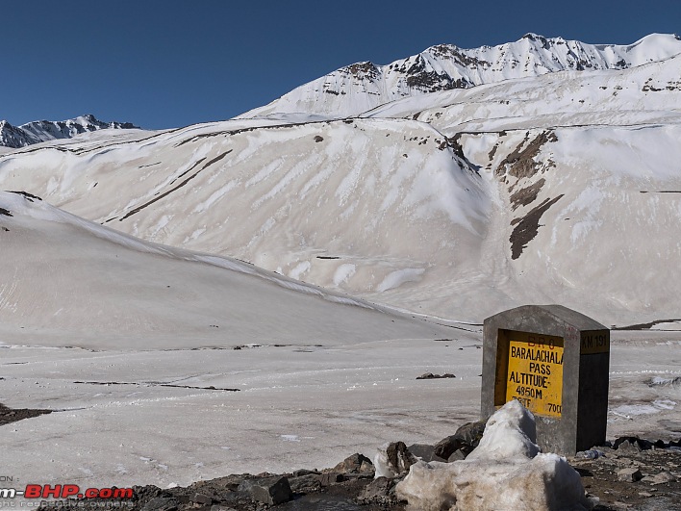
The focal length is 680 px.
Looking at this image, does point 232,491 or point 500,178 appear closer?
point 232,491

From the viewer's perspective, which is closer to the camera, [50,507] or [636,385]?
[50,507]

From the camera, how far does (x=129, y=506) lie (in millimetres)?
6110

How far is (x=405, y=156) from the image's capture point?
71.5 metres

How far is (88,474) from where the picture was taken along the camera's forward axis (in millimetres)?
7535

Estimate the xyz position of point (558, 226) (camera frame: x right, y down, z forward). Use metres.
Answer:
(18.93, -2.51, 59.46)

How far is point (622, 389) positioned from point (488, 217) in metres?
52.9

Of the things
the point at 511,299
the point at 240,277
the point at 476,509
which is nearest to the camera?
the point at 476,509

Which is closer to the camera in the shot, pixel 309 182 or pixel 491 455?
pixel 491 455

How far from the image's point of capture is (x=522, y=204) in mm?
66825

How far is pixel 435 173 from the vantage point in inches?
2706

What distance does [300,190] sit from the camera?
2699 inches

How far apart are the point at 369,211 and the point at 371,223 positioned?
193 centimetres

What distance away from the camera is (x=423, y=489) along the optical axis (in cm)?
597

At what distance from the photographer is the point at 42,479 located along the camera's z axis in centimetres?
727

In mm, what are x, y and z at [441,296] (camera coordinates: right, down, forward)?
(7391, 3036, 50282)

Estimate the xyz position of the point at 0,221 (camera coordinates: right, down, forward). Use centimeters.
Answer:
(-1780, -177, 3571)

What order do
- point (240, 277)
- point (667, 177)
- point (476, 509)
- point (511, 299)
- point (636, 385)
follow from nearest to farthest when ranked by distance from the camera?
point (476, 509) → point (636, 385) → point (240, 277) → point (511, 299) → point (667, 177)

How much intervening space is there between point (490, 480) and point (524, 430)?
4.53 feet

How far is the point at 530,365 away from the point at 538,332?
0.49 m

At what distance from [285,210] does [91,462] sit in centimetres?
5838

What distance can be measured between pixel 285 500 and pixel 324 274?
4957 centimetres

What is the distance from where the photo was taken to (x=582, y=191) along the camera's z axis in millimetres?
62781
